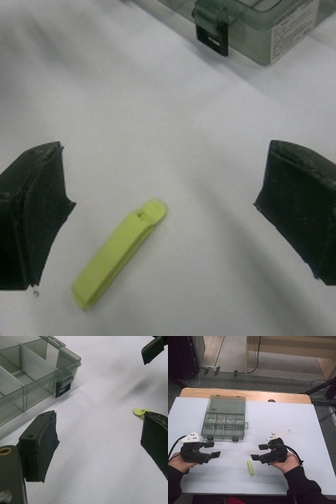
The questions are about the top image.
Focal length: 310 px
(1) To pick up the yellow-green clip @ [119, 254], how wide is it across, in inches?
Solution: Approximately 0.6 in.
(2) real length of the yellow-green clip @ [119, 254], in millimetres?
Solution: Approximately 68 mm.
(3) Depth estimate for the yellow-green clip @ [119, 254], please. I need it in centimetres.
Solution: Approximately 15.6 cm.
